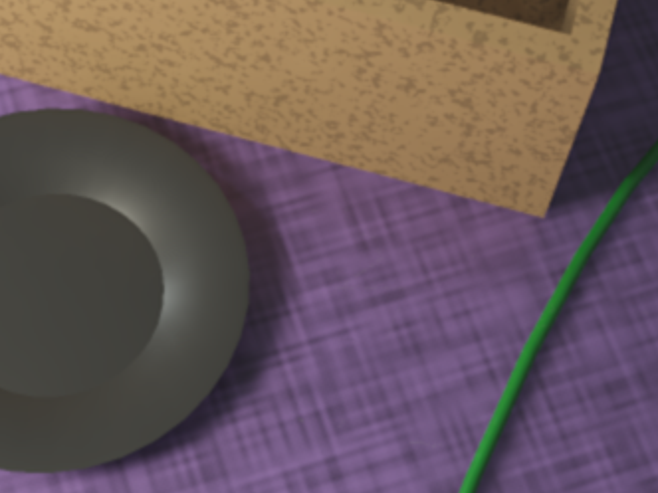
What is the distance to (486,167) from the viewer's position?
2.152 ft

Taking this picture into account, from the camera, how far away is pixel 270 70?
0.635 metres

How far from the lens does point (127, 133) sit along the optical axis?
26.55 inches

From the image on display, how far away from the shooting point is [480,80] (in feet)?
1.963

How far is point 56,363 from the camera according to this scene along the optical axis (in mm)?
637

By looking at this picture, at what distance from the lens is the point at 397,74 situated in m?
0.611

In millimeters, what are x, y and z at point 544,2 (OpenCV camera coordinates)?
(103, -116, 728)

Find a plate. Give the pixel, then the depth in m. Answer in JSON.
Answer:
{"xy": [46, 290], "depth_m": 0.651}

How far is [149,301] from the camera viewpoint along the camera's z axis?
65.1 cm

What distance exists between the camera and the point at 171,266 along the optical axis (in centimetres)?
65.7
